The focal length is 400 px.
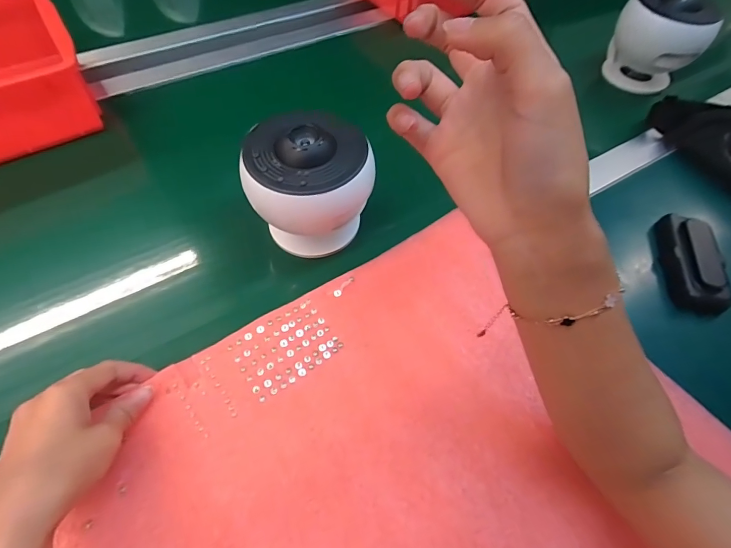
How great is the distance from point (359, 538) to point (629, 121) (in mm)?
633

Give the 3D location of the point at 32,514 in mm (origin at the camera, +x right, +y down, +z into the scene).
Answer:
(-170, 122, 216)

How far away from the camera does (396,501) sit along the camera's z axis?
0.927 ft

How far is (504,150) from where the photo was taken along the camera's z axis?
16.7cm

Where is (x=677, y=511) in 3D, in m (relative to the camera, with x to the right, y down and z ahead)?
(0.169, 0.128, 0.217)

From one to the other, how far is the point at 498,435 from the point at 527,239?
0.19 meters

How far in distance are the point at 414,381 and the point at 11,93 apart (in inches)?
19.51

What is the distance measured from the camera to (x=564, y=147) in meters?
0.15

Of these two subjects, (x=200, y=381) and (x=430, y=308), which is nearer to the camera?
(x=200, y=381)

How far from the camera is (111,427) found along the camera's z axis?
26.9 centimetres

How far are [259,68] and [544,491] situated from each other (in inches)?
26.90

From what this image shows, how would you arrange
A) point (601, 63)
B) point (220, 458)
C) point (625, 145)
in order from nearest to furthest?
point (220, 458), point (625, 145), point (601, 63)

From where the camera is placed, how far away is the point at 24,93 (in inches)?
16.51

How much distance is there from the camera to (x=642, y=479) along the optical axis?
0.751ft

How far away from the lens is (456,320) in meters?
0.35

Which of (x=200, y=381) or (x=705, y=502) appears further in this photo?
(x=200, y=381)

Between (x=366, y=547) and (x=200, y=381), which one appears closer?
(x=366, y=547)

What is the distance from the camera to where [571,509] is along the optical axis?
28.2cm

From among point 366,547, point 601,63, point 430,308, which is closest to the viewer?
point 366,547

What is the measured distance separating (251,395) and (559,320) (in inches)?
9.20

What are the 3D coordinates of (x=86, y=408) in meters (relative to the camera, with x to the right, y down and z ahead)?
(-0.176, 0.084, 0.263)

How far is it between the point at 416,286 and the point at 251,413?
17.5 cm

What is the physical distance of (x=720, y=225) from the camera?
44.5 centimetres
